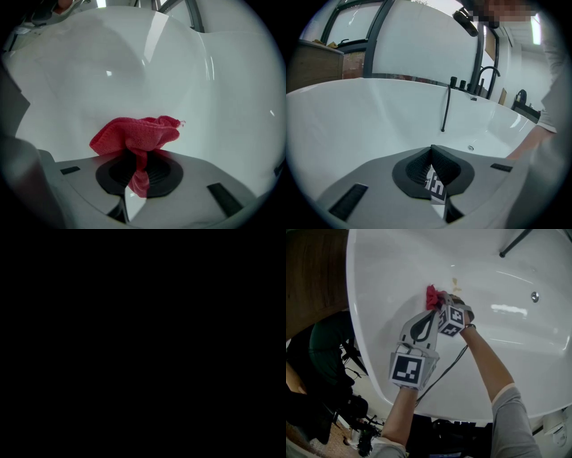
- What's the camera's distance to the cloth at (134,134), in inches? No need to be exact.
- ~3 inches
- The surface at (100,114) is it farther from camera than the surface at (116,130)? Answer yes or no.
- Yes
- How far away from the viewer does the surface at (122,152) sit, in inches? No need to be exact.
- ~3 inches
